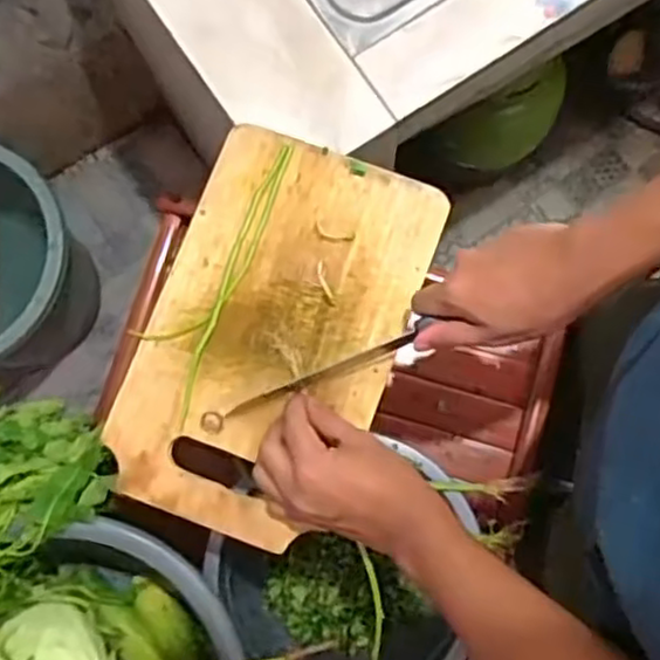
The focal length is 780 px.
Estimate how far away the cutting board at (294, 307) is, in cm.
57.9
